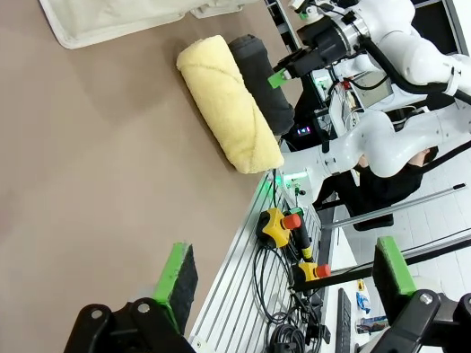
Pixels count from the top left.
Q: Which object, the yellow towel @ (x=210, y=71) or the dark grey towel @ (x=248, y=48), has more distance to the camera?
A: dark grey towel
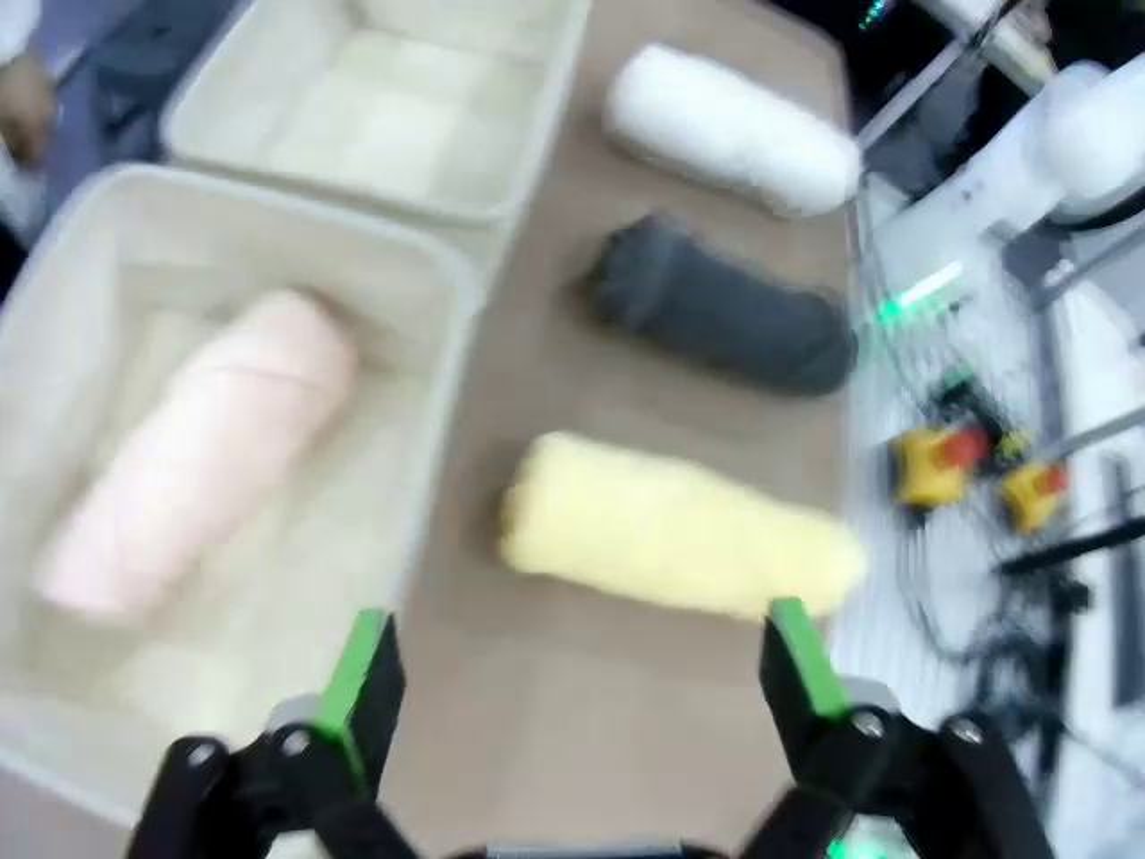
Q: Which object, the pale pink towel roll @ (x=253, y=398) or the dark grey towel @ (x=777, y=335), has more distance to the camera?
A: dark grey towel
